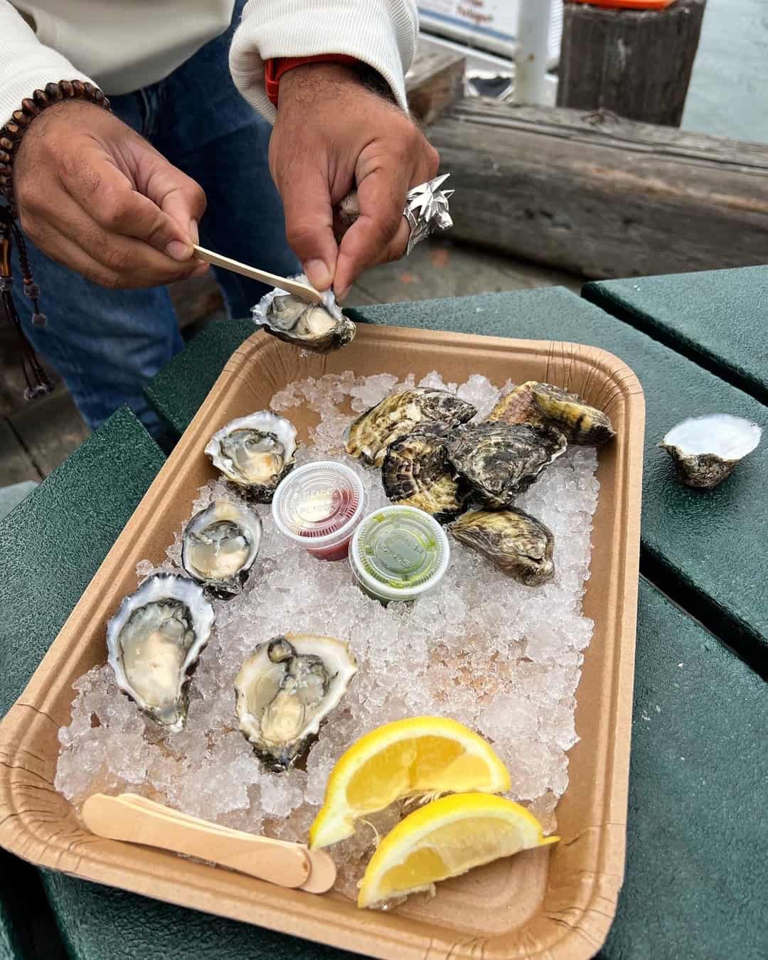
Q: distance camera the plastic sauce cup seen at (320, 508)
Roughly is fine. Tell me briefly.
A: 42 cm or so.
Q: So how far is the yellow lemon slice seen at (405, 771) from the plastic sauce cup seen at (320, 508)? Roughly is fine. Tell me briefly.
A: roughly 14 cm
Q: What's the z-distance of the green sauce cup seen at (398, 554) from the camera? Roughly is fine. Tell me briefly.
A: About 40 cm from the camera.
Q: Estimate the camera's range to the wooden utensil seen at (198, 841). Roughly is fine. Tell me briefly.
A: I'd say 31 cm.
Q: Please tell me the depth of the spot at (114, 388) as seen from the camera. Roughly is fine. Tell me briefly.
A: The spot at (114, 388) sits about 58 cm away.
